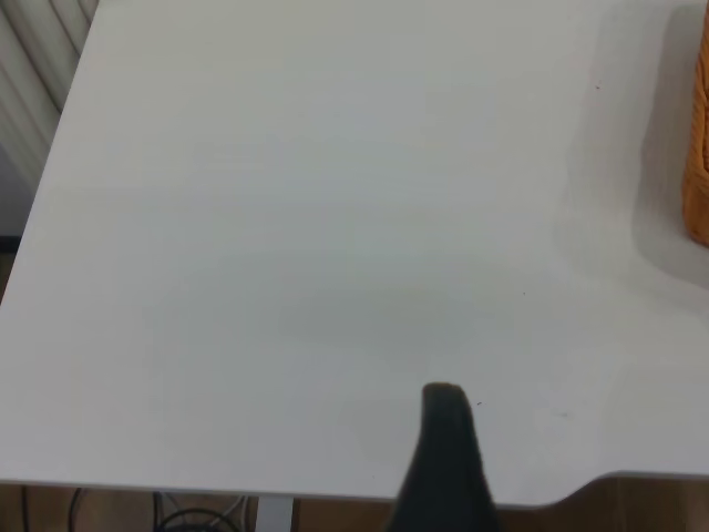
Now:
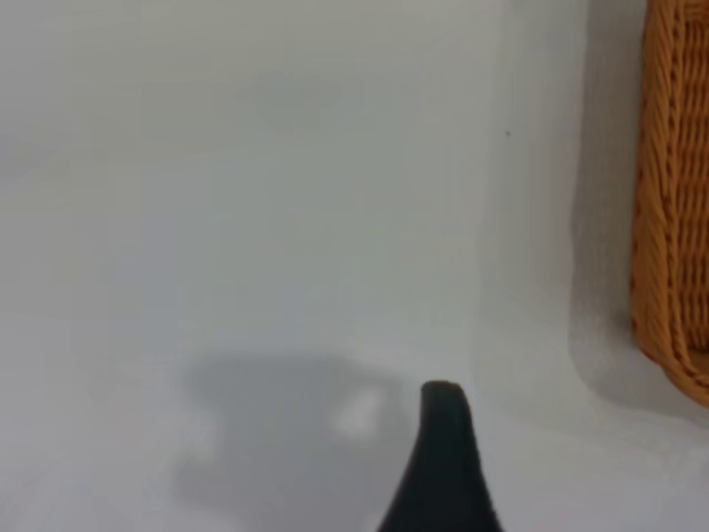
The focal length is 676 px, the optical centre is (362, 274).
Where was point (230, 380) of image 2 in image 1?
[360, 207]
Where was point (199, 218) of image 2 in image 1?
[358, 106]
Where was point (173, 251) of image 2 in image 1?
[336, 122]
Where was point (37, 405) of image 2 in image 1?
[221, 198]
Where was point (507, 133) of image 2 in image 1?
[597, 86]
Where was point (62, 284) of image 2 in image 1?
[256, 130]
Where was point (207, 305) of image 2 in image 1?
[353, 158]
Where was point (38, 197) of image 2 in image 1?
[252, 79]
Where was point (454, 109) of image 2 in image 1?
[558, 67]
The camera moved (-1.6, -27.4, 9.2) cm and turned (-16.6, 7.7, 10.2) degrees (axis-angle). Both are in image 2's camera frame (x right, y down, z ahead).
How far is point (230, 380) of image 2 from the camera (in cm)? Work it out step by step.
Match in image 1: (360, 207)
Lens distortion: small
Without the rotation = (360, 207) rotated by (16.6, -7.7, -10.2) degrees = (233, 6)
Disparity in y = 6 − 380 = -374 px
Pixels from centre = 6 − 274 = -268 px
Depth = (focal length × move down − pixels from centre × move ahead) ÷ disparity = (676 × (-27.4) − (-268) × 9.2) ÷ (-374) = (-18522.4 − (-2465.6)) ÷ (-374) = -16056.8 ÷ (-374) = 42.9 cm
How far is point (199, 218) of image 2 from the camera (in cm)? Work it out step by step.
Match in image 1: (358, 106)
Lens distortion: small
Without the rotation = (358, 106) rotated by (16.6, -7.7, -10.2) degrees = (207, -116)
Disparity in y = -116 − 218 = -334 px
Pixels from centre = -116 − 274 = -390 px
Depth = (focal length × move down − pixels from centre × move ahead) ÷ disparity = (676 × (-27.4) − (-390) × 9.2) ÷ (-334) = (-18522.4 − (-3588)) ÷ (-334) = -14934.4 ÷ (-334) = 44.7 cm
